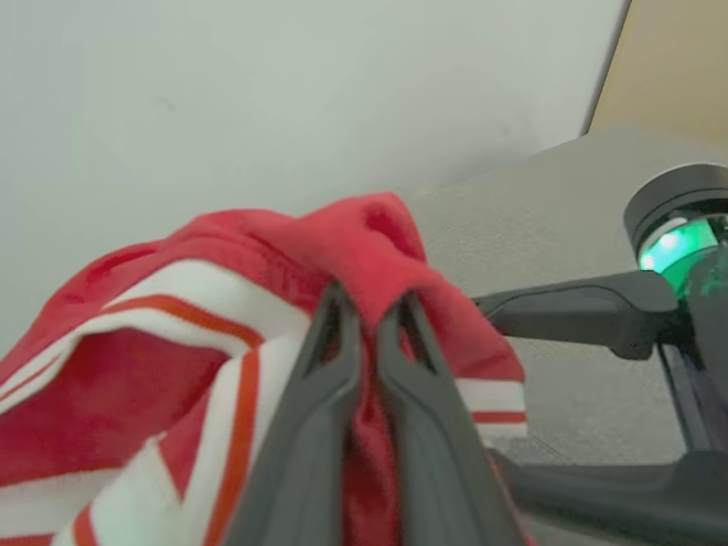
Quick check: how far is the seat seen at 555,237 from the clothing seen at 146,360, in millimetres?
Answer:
Roughly 638 mm.
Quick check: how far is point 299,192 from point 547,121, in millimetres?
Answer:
Roughly 857 mm.
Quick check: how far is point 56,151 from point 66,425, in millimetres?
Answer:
Roughly 510 mm.
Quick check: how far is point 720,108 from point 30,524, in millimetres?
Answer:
Roughly 1213 mm.
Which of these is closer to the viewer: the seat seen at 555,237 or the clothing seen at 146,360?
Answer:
That would be the clothing.
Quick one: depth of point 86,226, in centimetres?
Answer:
I'd estimate 60 cm.
